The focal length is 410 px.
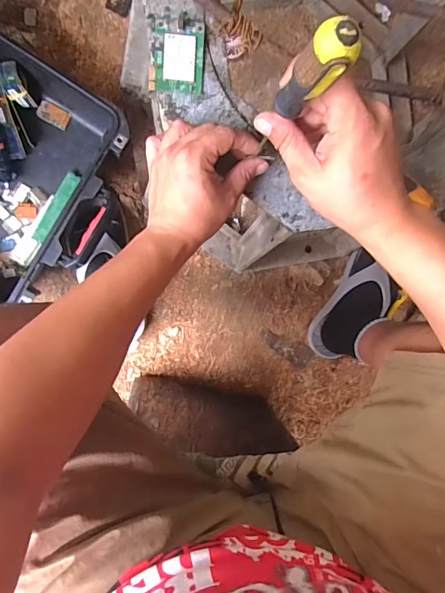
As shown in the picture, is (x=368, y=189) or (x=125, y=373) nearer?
(x=368, y=189)

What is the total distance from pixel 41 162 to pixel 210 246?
1.060ft

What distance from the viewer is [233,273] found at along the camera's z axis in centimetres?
78.7

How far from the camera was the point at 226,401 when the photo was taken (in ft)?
2.678

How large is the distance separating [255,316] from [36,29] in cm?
63.1

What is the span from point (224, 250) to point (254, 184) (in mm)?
341

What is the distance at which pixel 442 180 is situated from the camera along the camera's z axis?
430 mm

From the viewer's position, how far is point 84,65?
2.336ft

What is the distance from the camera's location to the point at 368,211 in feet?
0.936

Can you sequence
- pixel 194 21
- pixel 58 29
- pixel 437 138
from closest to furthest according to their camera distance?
pixel 194 21
pixel 437 138
pixel 58 29

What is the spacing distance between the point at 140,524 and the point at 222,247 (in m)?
0.495

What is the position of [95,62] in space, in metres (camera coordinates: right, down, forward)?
(-0.219, -0.405, 0.715)

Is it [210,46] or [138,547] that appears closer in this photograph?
[138,547]

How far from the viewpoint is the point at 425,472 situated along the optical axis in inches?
13.22

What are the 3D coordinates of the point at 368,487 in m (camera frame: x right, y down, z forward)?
(0.130, 0.171, 0.370)

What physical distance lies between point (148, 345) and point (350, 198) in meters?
0.573

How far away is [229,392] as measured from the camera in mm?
815

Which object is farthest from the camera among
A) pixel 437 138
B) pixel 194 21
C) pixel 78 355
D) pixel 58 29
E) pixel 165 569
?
pixel 58 29

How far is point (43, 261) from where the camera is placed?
2.086 ft

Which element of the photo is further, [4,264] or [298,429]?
[298,429]

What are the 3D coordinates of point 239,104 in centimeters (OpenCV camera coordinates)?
(1.7, -18.8, 40.5)

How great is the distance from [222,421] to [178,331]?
0.200m

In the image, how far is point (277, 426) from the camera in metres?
0.813
